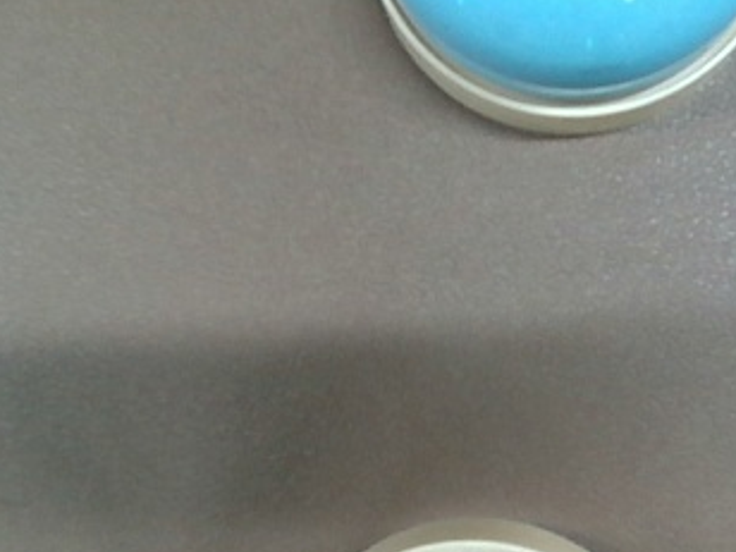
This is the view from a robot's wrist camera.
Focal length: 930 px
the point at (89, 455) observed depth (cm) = 15.8
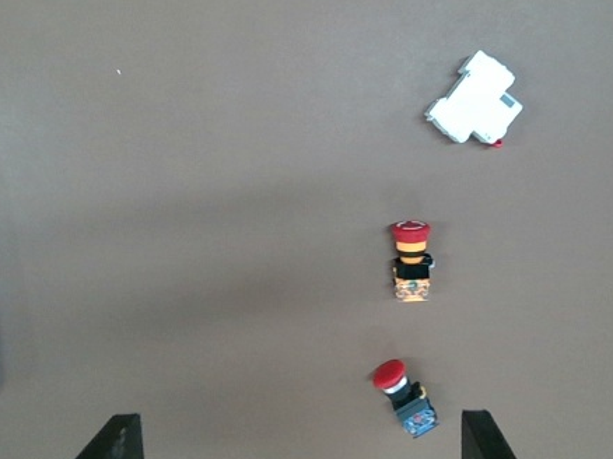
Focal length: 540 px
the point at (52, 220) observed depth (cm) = 57.5
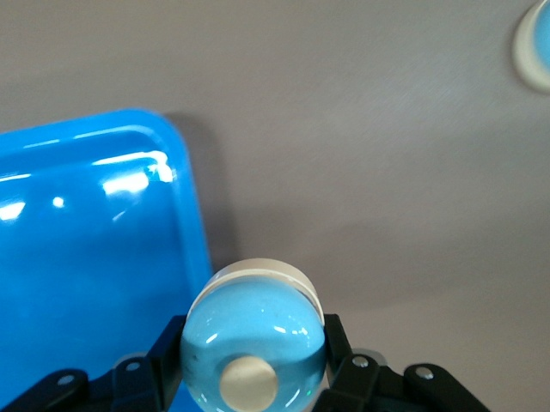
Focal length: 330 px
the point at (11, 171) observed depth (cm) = 24.6
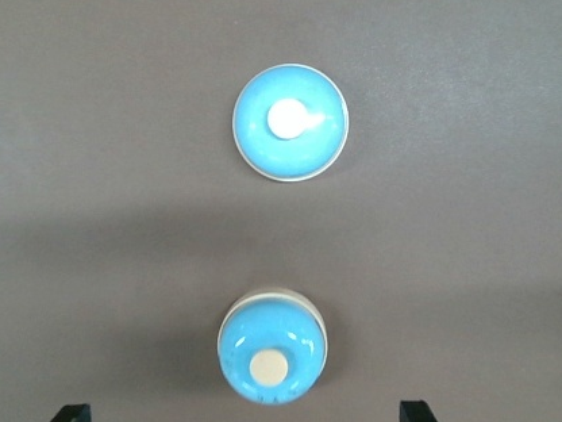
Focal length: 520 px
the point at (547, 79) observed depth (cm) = 28.8
